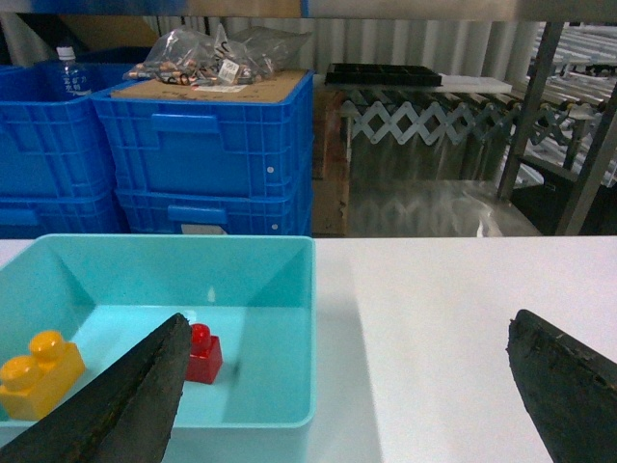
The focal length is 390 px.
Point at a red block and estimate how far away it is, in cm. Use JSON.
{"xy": [206, 357], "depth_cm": 36.6}
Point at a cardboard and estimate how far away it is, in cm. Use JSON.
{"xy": [273, 91], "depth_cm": 71.7}
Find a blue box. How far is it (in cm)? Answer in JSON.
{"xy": [106, 289], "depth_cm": 47.0}
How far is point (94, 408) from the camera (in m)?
0.068
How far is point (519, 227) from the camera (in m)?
1.241
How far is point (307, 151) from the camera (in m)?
0.811
